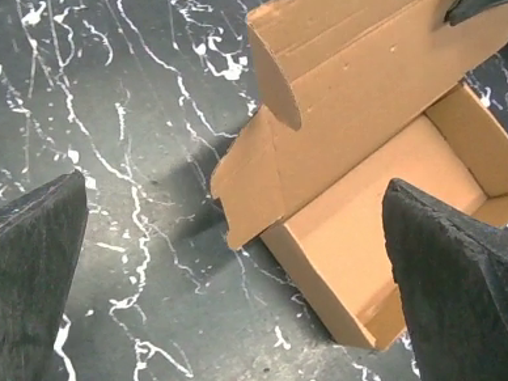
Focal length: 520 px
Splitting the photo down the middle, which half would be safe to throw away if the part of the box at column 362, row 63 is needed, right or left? left
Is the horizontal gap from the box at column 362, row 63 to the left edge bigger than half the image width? yes
